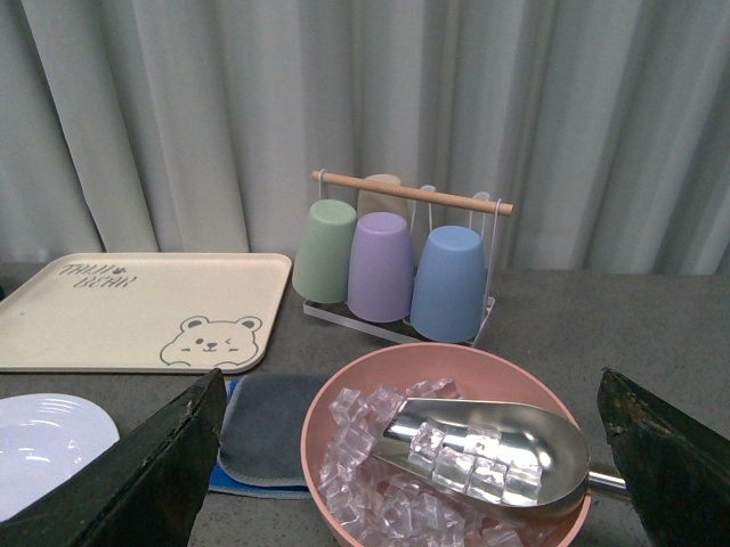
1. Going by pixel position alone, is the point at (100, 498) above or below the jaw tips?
Below.
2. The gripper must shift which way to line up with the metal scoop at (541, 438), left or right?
Right.
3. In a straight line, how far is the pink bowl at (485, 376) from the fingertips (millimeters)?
318 mm.
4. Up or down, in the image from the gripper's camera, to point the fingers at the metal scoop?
Down.
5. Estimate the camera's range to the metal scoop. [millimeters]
312 mm.
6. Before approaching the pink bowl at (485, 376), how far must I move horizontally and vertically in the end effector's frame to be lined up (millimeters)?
96 mm to the right and 203 mm down.
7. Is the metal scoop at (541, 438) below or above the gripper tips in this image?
Below.
